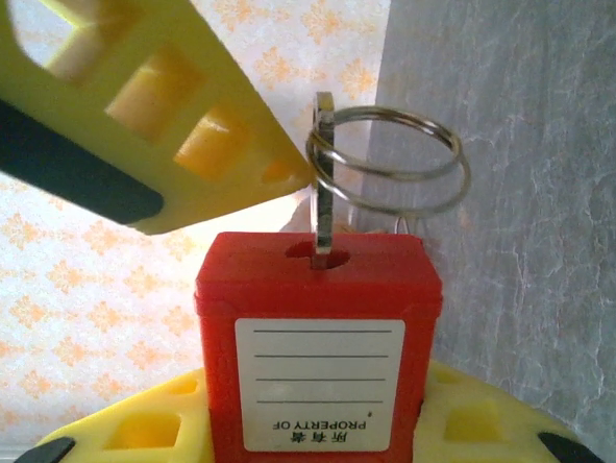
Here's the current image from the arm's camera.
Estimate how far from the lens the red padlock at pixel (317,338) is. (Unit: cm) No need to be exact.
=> About 6 cm from the camera.
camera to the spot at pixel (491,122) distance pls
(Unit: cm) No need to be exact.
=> Approximately 29 cm.
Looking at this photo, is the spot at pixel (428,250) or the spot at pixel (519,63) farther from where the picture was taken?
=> The farther one is the spot at pixel (428,250).
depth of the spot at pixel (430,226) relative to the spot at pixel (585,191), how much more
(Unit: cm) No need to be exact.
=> My estimate is 18 cm.
